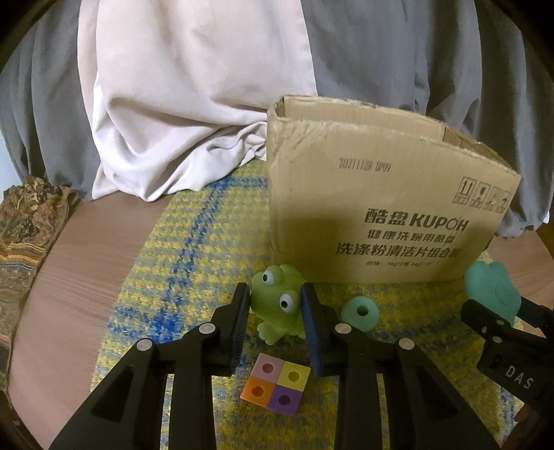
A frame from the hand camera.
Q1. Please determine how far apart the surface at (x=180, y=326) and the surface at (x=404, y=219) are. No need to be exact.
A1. 21 centimetres.

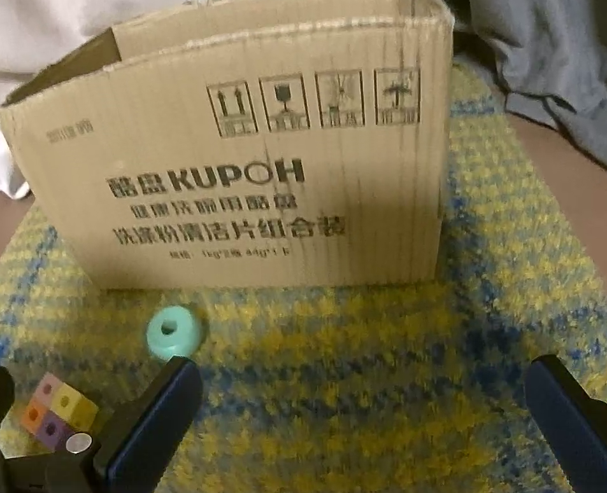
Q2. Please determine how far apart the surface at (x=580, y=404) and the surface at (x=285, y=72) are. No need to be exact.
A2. 14 centimetres.

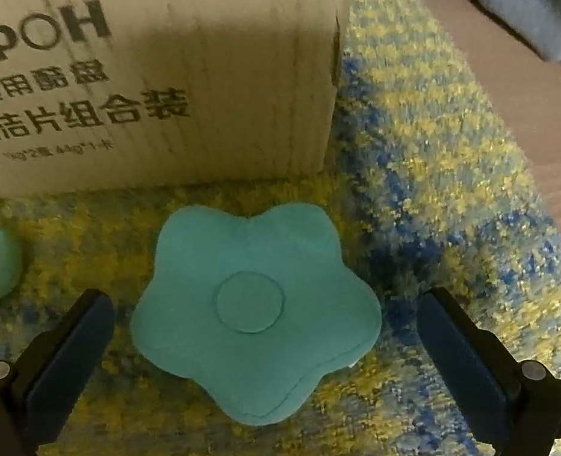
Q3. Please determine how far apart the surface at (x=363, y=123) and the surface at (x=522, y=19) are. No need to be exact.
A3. 19 centimetres.

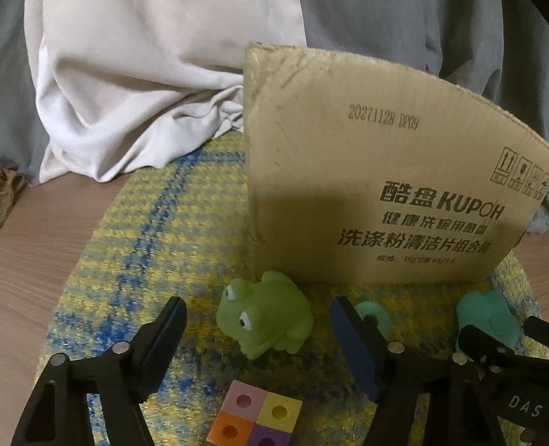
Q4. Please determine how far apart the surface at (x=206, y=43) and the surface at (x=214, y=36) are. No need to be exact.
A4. 2 centimetres.

